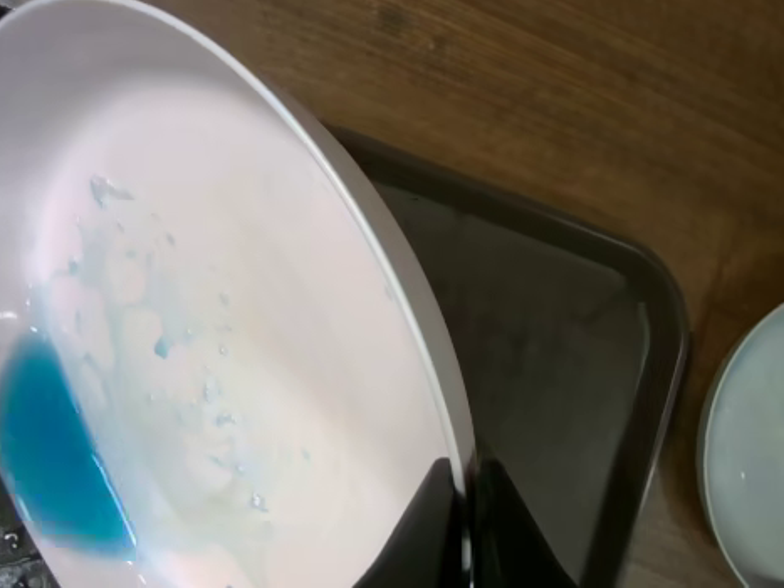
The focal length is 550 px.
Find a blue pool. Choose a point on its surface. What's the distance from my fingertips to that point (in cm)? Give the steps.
Where the fingertips would meet: at (465, 483), depth ≈ 9.5 cm
Blue pool: at (51, 462), depth ≈ 15.5 cm
Forward = object depth − fingertip depth = 15.5 − 9.5 = 6.0 cm
Right of the fingertips ≈ -11.9 cm
Down from the fingertips ≈ 1.7 cm
Distance = √(forward² + right² + down²) = √(6.0² + (-11.9)² + 1.7²) = 13.4 cm
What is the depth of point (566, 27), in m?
0.290
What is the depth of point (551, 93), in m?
0.286
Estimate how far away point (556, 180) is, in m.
0.283
